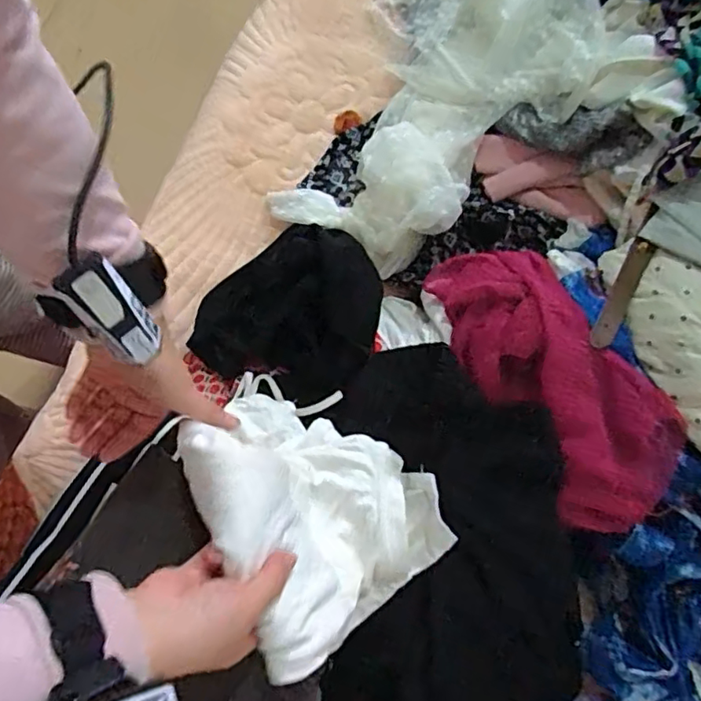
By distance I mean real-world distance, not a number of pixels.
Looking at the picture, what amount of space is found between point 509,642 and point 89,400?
1.382ft

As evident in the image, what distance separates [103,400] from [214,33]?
120.7cm

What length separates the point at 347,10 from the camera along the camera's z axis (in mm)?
723

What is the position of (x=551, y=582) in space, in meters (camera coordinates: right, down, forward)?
(0.170, 0.198, 0.519)

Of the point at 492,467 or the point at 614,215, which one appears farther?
the point at 614,215

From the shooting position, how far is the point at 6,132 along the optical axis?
0.300m

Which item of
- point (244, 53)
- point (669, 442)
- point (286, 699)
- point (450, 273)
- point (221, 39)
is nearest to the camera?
point (286, 699)

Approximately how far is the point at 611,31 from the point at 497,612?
579mm

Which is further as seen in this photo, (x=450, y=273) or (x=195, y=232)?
(x=195, y=232)

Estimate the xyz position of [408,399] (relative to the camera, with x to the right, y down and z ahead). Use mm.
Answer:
(55, 47, 572)

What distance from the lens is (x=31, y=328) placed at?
764 millimetres

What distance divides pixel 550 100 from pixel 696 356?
292mm

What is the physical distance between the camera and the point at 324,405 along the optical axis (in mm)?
581

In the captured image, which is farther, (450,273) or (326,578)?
(450,273)

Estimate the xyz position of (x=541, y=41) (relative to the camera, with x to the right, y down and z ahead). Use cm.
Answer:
(20.2, -32.8, 63.2)

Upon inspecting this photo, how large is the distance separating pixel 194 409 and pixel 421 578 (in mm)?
250

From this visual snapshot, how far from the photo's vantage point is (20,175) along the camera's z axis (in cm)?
31.6

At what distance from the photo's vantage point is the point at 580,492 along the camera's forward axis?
0.509 metres

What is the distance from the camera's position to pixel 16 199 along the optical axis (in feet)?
1.064

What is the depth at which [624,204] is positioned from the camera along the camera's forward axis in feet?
1.913

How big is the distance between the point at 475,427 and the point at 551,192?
267mm

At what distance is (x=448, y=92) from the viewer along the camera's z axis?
64.4 cm

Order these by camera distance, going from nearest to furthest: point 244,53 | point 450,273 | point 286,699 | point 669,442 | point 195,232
point 286,699 < point 669,442 < point 450,273 < point 195,232 < point 244,53
